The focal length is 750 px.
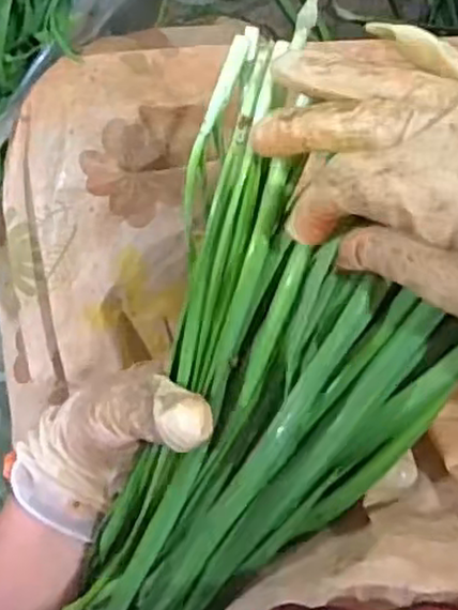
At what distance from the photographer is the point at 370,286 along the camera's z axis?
0.273 m

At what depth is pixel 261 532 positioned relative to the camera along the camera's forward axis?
307mm

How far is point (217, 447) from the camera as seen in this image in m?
0.297

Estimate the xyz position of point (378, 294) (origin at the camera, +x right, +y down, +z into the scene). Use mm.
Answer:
(56, -4, 276)

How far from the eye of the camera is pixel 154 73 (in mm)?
427

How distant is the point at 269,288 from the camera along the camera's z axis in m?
0.283

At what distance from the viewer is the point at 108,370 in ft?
1.369

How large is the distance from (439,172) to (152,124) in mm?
237

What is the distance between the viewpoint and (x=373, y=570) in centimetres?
29.3

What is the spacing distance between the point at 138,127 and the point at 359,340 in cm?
19.8

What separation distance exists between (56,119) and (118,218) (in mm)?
65

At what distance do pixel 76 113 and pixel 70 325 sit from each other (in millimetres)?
116

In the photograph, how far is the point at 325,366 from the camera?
0.928 ft

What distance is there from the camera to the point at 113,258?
0.413 metres

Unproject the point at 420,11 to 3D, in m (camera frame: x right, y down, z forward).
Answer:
(0.215, -0.332, 0.809)

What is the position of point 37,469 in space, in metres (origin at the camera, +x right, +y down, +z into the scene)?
(-0.085, 0.072, 0.347)

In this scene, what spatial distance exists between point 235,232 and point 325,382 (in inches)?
2.60

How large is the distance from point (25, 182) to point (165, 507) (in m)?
0.215
